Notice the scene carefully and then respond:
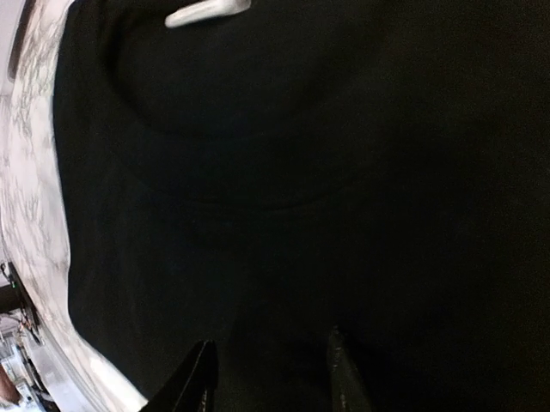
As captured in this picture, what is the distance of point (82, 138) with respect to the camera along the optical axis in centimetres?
18.0

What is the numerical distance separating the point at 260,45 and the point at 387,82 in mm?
48

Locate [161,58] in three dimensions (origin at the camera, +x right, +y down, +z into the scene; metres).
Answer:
(-0.051, -0.070, 0.126)

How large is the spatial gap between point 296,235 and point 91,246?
16.8 centimetres

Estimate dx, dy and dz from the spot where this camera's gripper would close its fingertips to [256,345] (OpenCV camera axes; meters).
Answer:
(-0.006, 0.006, 0.019)

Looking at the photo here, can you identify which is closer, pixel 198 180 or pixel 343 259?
pixel 343 259

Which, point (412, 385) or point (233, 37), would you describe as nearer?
point (412, 385)

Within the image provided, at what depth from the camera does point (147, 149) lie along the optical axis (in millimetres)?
137

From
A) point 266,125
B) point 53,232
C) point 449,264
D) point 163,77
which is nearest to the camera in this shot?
point 449,264

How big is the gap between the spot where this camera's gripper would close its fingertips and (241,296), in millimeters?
27

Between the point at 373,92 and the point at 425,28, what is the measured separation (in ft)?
0.087

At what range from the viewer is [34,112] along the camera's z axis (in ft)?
0.801

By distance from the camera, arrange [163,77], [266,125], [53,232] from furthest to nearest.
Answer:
[53,232] > [163,77] > [266,125]

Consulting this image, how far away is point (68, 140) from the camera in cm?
19.5

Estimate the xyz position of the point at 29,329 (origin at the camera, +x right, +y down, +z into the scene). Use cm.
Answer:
(-49.6, 26.1, 43.9)

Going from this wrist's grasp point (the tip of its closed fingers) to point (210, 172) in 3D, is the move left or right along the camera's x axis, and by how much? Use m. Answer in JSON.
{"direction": "left", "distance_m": 0.024}

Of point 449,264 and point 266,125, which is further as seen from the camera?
point 266,125

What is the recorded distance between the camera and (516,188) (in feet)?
0.199

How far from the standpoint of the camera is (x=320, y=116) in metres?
0.089

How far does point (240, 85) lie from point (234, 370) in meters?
0.123

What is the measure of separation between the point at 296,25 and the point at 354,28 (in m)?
0.021

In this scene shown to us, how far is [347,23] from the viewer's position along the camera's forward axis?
0.079 metres

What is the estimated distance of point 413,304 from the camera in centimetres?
7.9

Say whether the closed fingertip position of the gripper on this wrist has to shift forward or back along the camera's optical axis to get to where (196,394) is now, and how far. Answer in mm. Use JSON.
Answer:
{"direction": "back", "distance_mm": 23}

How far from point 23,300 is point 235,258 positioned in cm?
58.2

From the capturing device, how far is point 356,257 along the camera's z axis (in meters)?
0.088

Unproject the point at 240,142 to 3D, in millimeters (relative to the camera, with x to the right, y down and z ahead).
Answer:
(-10, -22, 106)
